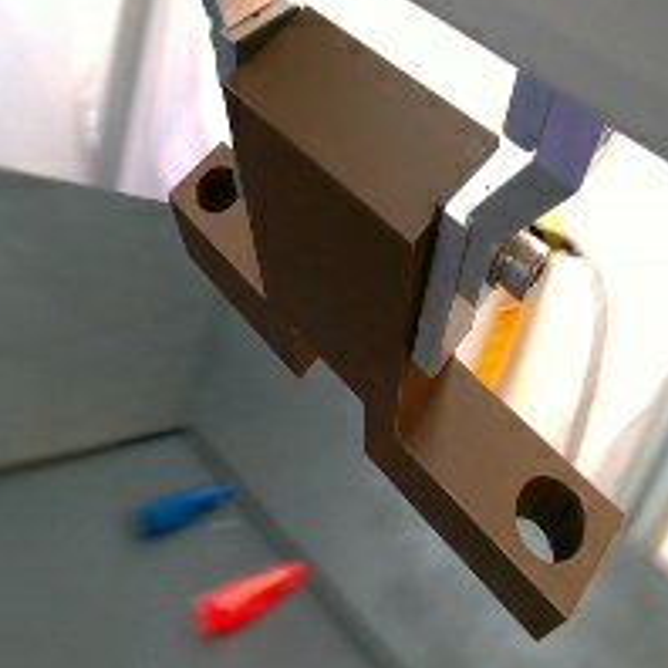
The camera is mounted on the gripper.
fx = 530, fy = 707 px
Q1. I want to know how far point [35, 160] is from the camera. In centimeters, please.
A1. 70.3 centimeters.

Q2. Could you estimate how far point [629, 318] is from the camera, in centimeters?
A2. Roughly 50.9 centimeters.

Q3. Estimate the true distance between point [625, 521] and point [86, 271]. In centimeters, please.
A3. Roughly 55.8 centimeters in a straight line.

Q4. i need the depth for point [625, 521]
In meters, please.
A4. Estimated at 0.509 meters.

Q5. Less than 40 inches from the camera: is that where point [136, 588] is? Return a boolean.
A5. true

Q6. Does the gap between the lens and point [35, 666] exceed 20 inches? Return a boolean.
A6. false

